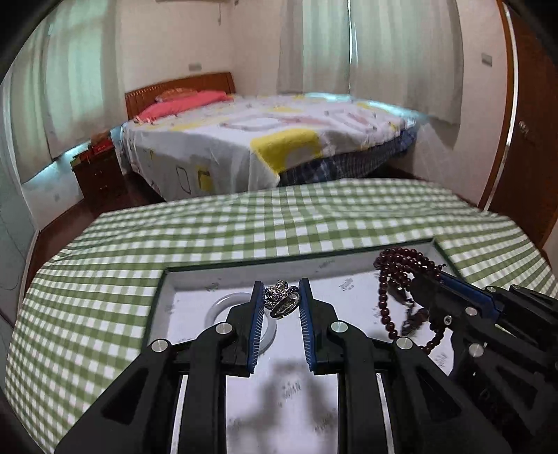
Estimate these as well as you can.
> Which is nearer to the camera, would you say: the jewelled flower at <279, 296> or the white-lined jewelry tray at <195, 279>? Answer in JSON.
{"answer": "jewelled flower"}
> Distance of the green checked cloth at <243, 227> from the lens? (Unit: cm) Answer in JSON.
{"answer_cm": 31.2}
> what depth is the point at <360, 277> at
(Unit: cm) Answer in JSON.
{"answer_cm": 23.1}
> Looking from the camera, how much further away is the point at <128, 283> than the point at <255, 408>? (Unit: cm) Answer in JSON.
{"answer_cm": 10.1}
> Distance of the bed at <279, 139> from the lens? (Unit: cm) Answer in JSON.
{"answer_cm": 46.8}
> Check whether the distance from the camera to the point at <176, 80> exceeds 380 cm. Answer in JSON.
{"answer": false}
